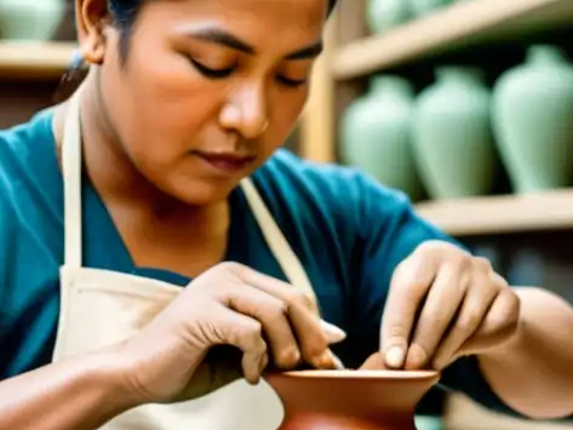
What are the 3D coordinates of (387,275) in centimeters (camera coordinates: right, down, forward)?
(15, 9, 215)

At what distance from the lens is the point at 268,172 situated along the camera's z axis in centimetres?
215

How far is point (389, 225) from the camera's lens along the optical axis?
2184 millimetres

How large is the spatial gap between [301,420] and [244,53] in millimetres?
453

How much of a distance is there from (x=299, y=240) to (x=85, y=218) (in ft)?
1.11

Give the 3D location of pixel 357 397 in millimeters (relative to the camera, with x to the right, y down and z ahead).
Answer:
(70, 178, 1441)

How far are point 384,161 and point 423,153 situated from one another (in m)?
0.26

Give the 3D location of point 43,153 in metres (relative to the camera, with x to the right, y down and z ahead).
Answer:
(-0.31, -0.08, 1.93)

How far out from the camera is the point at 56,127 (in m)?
1.99

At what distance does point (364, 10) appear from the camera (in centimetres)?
424

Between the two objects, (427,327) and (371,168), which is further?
(371,168)

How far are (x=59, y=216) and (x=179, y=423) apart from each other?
304 mm

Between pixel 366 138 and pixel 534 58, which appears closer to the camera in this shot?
pixel 534 58

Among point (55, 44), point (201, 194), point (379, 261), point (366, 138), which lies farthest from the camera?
point (55, 44)

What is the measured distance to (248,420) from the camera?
1934mm

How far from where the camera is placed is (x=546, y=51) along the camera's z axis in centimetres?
323

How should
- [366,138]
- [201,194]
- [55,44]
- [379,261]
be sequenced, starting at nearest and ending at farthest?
[201,194]
[379,261]
[366,138]
[55,44]

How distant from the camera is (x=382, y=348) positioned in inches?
62.9

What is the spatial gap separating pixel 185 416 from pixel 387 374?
0.53m

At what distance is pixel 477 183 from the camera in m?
3.56

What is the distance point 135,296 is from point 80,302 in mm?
72

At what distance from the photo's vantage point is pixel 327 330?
1.53 m

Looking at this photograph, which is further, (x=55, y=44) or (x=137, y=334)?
(x=55, y=44)
